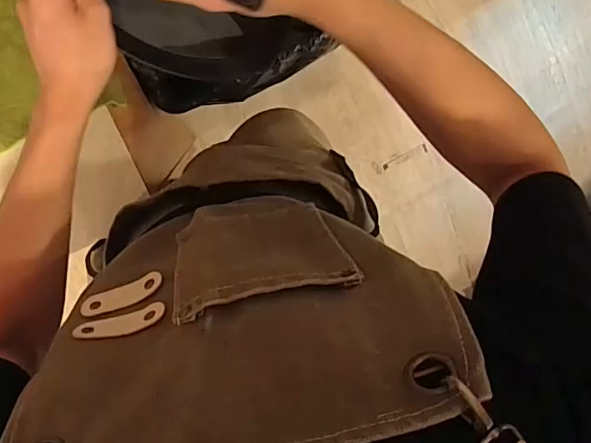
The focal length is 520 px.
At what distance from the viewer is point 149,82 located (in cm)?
88.4

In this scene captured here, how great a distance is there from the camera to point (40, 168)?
35.4 centimetres

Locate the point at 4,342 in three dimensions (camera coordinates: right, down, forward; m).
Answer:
(-0.223, 0.105, 0.355)

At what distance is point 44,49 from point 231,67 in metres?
0.186

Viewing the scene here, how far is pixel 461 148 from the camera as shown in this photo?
39.3 cm

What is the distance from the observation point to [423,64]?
1.190 feet

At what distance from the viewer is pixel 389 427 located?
214mm

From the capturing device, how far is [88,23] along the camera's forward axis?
32.5 cm

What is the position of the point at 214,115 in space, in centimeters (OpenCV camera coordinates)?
(-23.1, -30.4, 145.0)

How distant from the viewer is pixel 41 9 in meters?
0.309

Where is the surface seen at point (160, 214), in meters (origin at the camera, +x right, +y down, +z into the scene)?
(-0.121, -0.006, 0.449)

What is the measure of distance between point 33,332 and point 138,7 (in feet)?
0.925

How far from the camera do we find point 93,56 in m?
0.339

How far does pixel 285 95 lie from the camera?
1.479 metres
